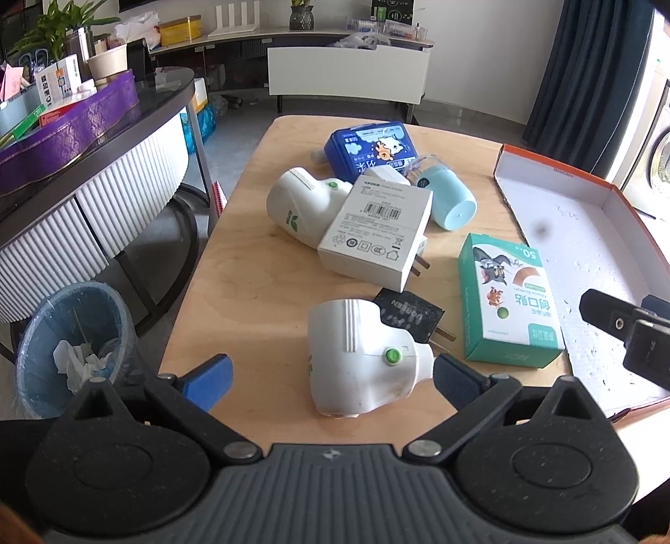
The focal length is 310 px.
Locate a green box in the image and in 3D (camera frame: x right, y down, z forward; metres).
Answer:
(509, 301), at (0.117, 0.011, 0.185)

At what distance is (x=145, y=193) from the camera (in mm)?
436

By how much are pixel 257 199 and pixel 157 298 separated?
1.587 ft

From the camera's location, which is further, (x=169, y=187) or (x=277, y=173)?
(x=169, y=187)

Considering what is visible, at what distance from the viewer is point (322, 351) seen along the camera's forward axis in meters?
0.146

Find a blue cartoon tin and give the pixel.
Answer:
[371,147]

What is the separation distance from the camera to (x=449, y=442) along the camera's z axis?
61 millimetres

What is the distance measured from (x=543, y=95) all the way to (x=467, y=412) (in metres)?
1.724

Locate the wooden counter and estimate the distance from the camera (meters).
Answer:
(260, 301), 0.213 meters

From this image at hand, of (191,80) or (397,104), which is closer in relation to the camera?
(191,80)

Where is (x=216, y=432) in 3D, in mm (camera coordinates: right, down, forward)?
(-28, 35, 64)

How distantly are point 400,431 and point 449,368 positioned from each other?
0.069 metres

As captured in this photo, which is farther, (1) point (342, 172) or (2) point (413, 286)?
(1) point (342, 172)

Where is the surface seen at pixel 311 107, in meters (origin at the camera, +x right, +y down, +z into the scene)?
(-0.104, -0.857, 1.326)

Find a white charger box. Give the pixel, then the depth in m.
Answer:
(377,234), 0.191 m

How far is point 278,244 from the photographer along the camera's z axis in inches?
9.78

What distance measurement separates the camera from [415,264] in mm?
238

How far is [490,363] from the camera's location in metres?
0.188

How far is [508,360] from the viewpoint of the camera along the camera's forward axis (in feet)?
0.593

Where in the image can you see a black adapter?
(408,320)

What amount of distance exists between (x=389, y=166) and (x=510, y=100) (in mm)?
1653

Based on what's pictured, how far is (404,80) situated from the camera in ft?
3.121
